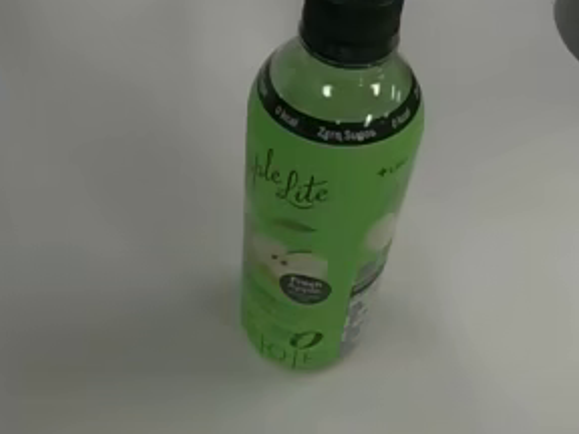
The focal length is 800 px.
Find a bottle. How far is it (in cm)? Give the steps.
Pixel: (332, 137)
Opposite edges: (248, 157), (413, 162)
Size in pixels = √((413 − 248)² + (162 − 157)²) = 165 px
Actual size ≈ 5.7 cm
Distance from the camera = focal length × actual size ÷ size in pixels = 800 × 5.7 ÷ 165 = 27.6 cm
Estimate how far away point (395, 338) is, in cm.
40.0
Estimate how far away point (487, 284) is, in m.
0.43
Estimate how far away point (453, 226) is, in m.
0.45
